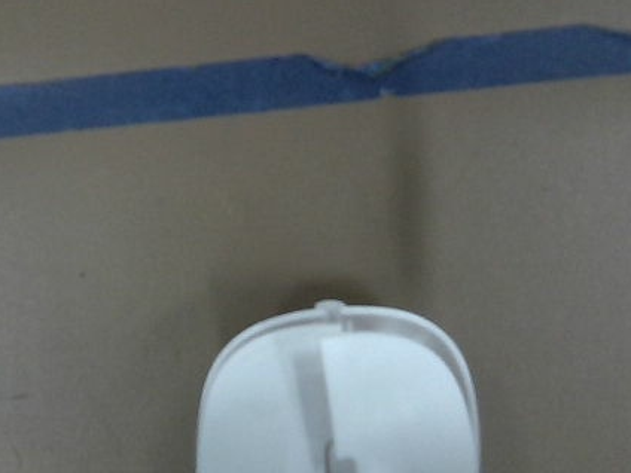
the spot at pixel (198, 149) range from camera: 13.9 cm
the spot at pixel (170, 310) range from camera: 14.7 cm
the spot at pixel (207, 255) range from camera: 14.4 cm
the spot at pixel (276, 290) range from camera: 14.7 cm
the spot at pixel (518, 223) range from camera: 14.7 cm
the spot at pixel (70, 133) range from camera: 13.6 cm
